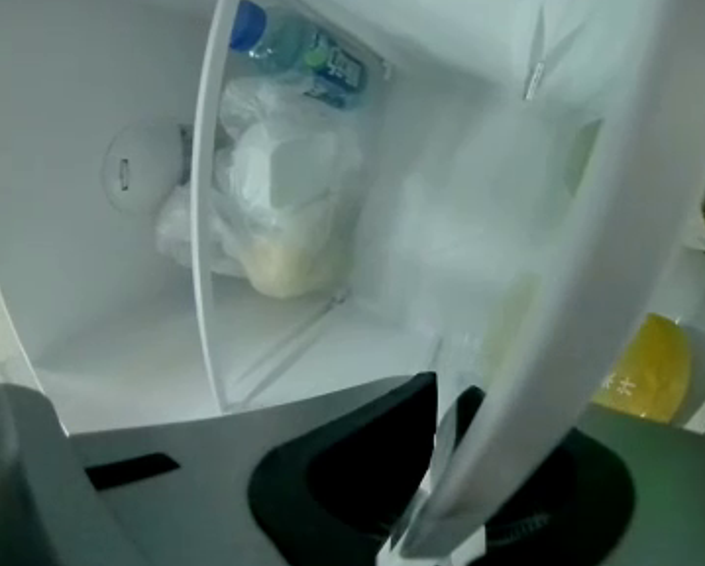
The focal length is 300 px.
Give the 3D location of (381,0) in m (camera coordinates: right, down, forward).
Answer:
(0.006, -0.202, 0.159)

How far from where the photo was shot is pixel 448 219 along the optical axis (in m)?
0.401

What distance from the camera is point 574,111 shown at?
245 millimetres

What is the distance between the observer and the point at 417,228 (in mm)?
432

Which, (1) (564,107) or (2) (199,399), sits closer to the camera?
(1) (564,107)

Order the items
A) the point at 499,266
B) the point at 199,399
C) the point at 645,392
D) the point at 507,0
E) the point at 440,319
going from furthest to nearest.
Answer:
the point at 440,319 > the point at 499,266 > the point at 199,399 > the point at 645,392 > the point at 507,0

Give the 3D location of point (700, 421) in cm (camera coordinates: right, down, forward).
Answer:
(20.4, 10.7, 10.3)

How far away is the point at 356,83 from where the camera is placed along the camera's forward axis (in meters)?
0.313

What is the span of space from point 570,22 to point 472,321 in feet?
1.364

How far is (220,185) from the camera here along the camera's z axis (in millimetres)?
353

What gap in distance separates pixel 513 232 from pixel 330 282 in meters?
0.297

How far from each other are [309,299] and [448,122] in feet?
1.194

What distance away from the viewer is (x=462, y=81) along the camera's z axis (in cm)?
31.1

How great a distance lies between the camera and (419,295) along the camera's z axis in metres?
0.475

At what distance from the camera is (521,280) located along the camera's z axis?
0.380 metres

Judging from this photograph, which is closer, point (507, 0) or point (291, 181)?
point (507, 0)

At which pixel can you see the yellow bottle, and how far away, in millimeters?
[649, 366], 129 millimeters

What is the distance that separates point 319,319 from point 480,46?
0.434 metres
